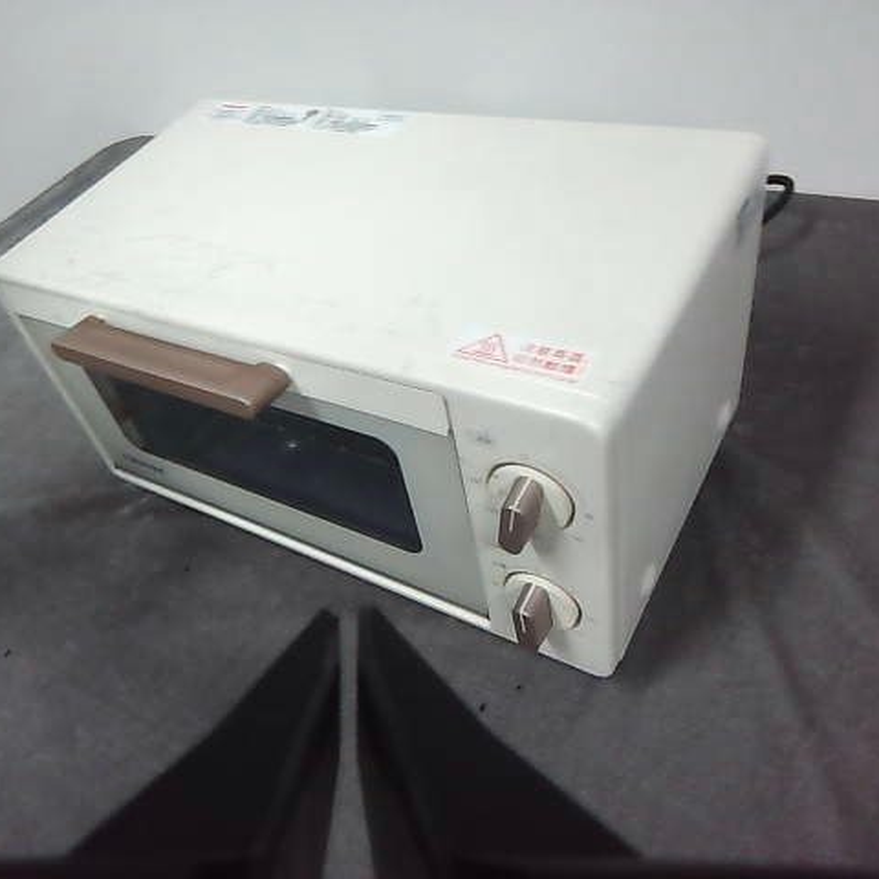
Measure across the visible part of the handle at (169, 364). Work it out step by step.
Physical size ≈ 2.4 cm
Edges: (162, 390), (175, 344)
Size in the image = √((175 − 162)² + (390 − 344)²) = 48 px
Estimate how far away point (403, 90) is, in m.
0.79
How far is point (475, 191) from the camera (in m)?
0.40
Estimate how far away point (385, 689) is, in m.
0.09
